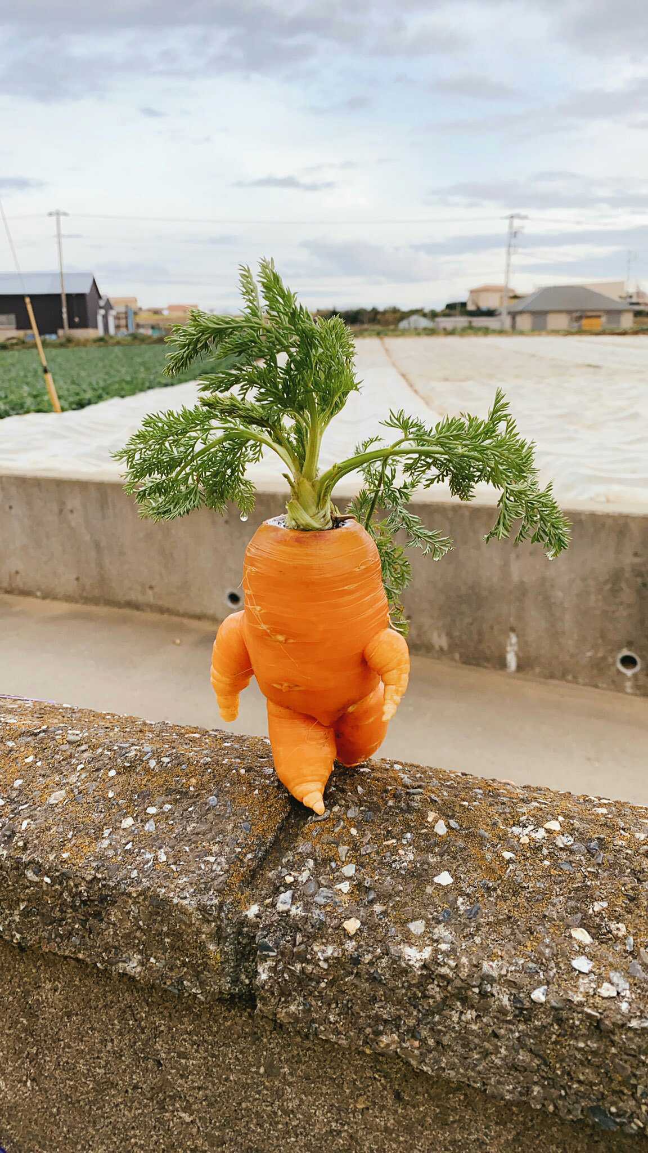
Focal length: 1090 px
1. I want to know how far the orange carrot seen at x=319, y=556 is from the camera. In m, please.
0.503 m
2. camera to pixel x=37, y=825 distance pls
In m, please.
0.560 m
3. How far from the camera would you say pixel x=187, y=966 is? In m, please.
0.510 m
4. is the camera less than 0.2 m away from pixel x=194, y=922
nope
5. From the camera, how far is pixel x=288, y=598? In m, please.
0.508 m
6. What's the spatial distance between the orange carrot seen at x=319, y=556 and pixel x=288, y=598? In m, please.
0.025 m
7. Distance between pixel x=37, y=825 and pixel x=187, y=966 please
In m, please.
0.111 m
